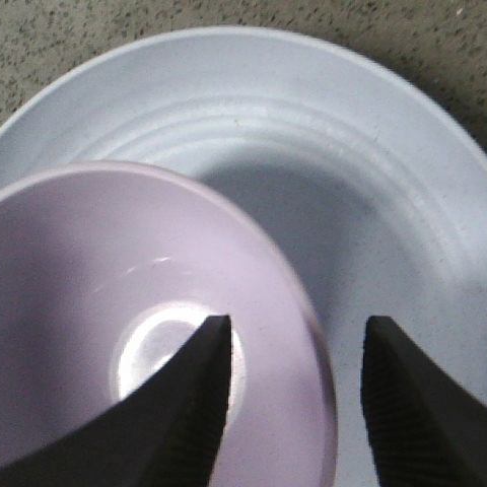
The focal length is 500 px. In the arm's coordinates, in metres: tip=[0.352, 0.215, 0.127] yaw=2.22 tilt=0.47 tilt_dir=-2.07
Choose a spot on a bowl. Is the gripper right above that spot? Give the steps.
Bowl: pixel (105, 259)
Going straight down, the gripper lands at: (301, 352)
Offset right in the image ≈ -0.071 m
Offset up in the image ≈ 0.021 m
Image right, in the arm's axes = (cos(yaw), sin(yaw)) = (cos(2.22), sin(2.22)) = (-0.605, 0.797)
Image up, in the arm's axes = (-sin(yaw), cos(yaw)) = (-0.797, -0.605)
Move = offset right × image right + offset up × image up = -0.071 × (-0.605, 0.797) + 0.021 × (-0.797, -0.605) = (0.026, -0.069) m
New position = tip + move = (0.352, 0.215) + (0.026, -0.069) = (0.378, 0.146) m
Length of the move = √(0.026² + (-0.069)²) = 0.074 m
Lined up (within 0.02 m)? 0.074 ≥ 0.02, so no
